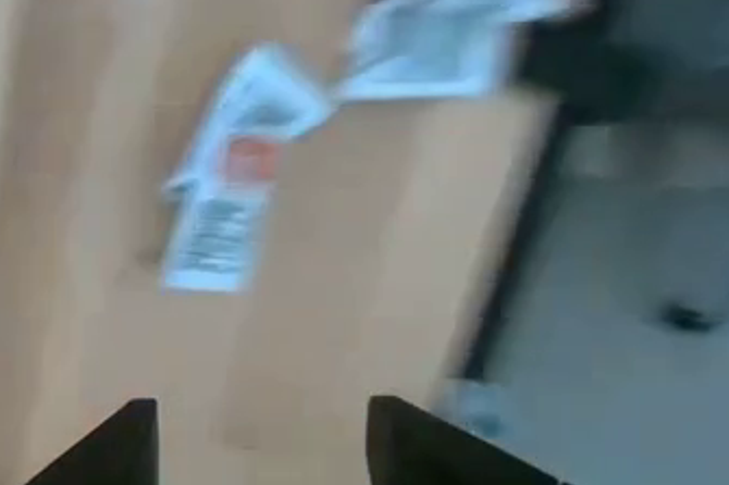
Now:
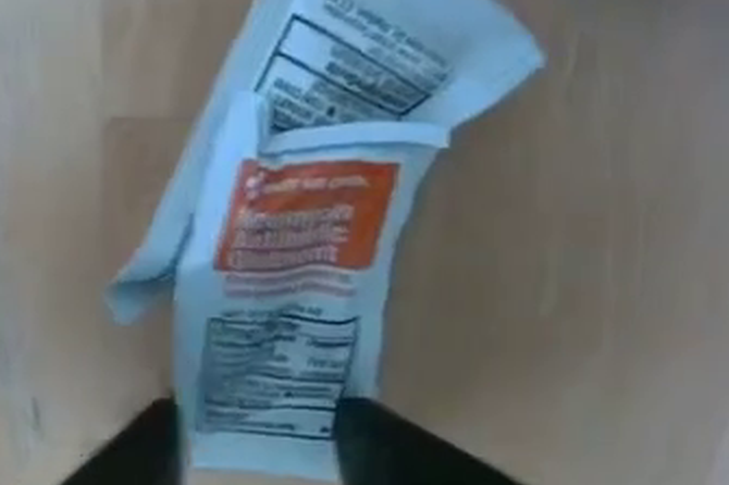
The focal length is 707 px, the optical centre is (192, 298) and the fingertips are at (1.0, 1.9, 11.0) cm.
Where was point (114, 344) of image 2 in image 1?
[146, 216]
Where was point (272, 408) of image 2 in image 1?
[211, 256]
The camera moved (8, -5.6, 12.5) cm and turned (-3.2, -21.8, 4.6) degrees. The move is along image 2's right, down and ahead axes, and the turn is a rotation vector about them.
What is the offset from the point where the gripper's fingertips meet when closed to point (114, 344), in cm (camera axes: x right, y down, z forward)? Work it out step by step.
Same point in image 1: (146, 216)
Lens distortion: small
Corrected for the turn = (146, 216) rotated by (3.2, 21.8, -4.6) degrees = (415, 163)
Shift in x = 415 - 114 = 301 px
Pixels from centre = 415 - 192 = 223 px
Depth = (focal length * move right - pixels from centre * move ahead) / shift = (707 * 8 - 223 * 12.5) / 301 = (5656 - 2787.5) / 301 = 2868.5 / 301 = 9.5 cm
Right of the camera = (x - centre x) * depth / focal length = (114 - 192) * 9.5 / 707 = -1.0 cm
Down from the camera = (y - centre y) * depth / focal length = (344 - 298) * 9.5 / 707 = 0.6 cm
From the fingertips = (right, down, depth) - fingertips = (-1.0, 0.6, 9.5) - (1.0, 1.9, 11.0) = (-2.0, -1.3, -1.5) cm
Between the fingers? maybe
